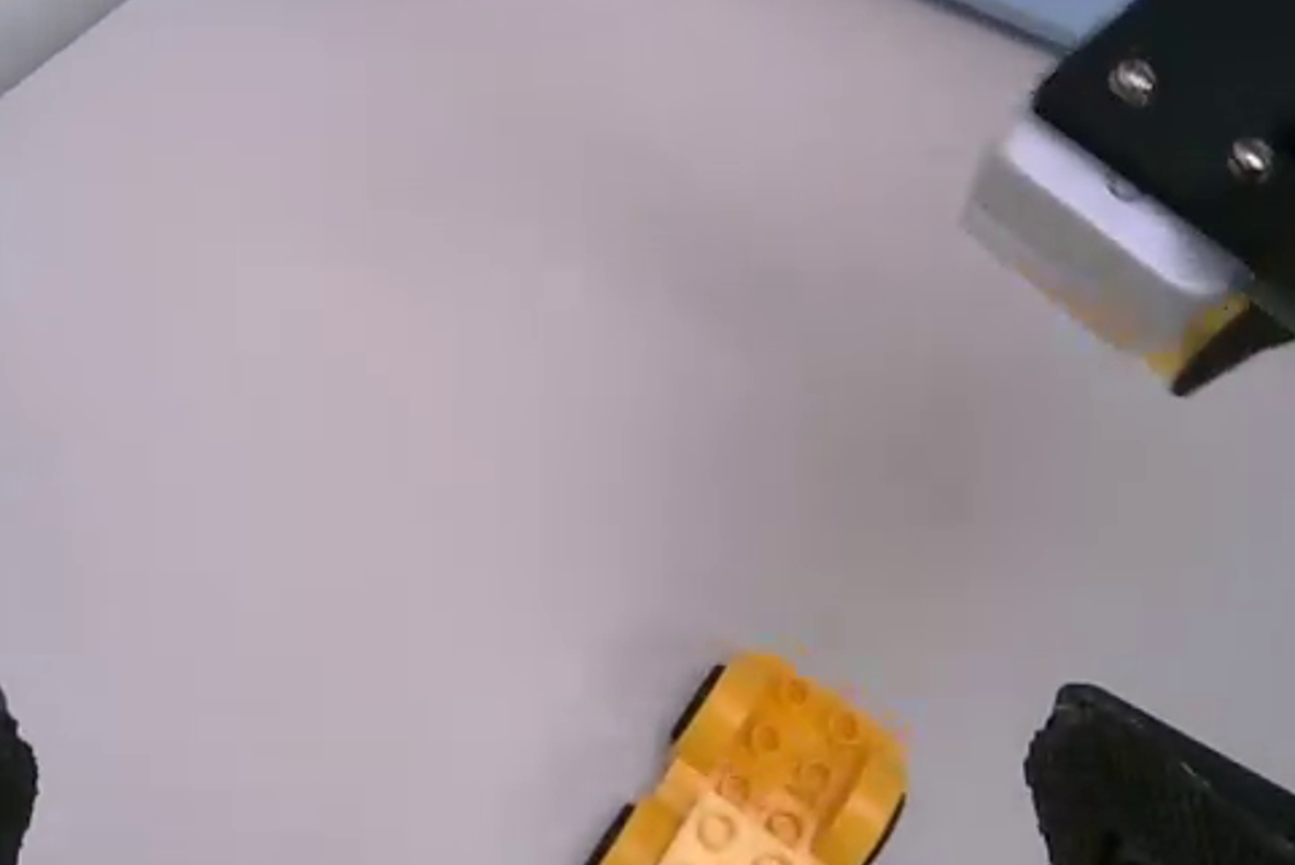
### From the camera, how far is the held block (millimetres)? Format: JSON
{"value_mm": 158}

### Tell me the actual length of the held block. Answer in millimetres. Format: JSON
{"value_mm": 41}

